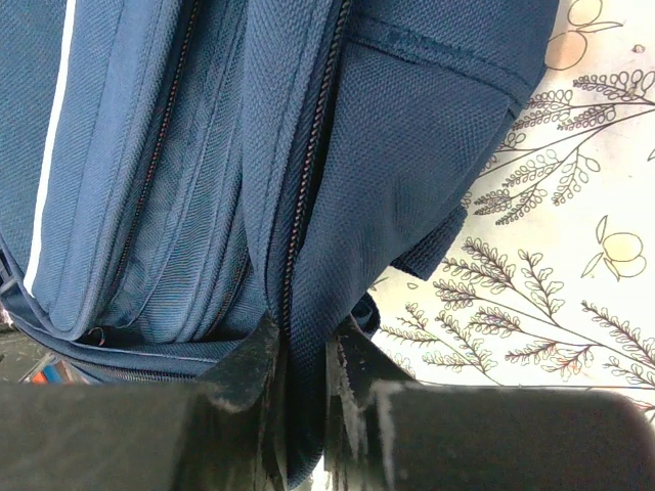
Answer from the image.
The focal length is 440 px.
Query: What's the distance from my viewpoint to point x=606, y=343 (cm)? Roughly is fine.
Result: The depth is 14 cm.
Query: Please give distance of point x=606, y=343 from point x=514, y=234. Use cm. Roughly is fine.
Result: Just about 4 cm.
Query: Compute the depth of point x=514, y=234 in camera coordinates. Use cm. Roughly is fine.
Result: Roughly 15 cm from the viewpoint.
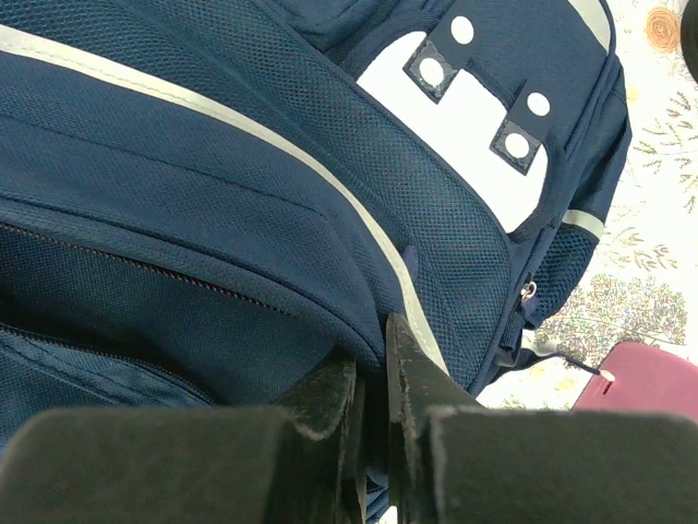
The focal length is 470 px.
Query: What's the distance from my viewpoint to point x=179, y=298 (cm)? Roughly is fine.
Result: The depth is 17 cm.
Query: Please give distance of point x=419, y=202 from point x=87, y=264. Use cm. Roughly is fine.
Result: Just about 12 cm.
Query: Compute the depth of point x=419, y=202 in camera coordinates. Use cm. Roughly is fine.
Result: Roughly 19 cm from the viewpoint.
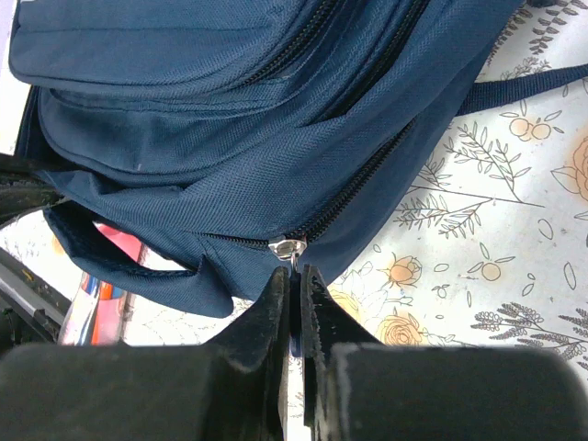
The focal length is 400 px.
Query: What's the distance from my viewpoint to point x=84, y=155 (cm)? Roughly is fine.
Result: The depth is 19 cm.
Query: Please give distance of point x=137, y=114 from point x=84, y=155. Use cm. Roughly is fine.
Result: Just about 4 cm.
Query: Compute the depth of point x=45, y=279 in camera coordinates. Use cm. Roughly is fine.
Result: Roughly 47 cm from the viewpoint.
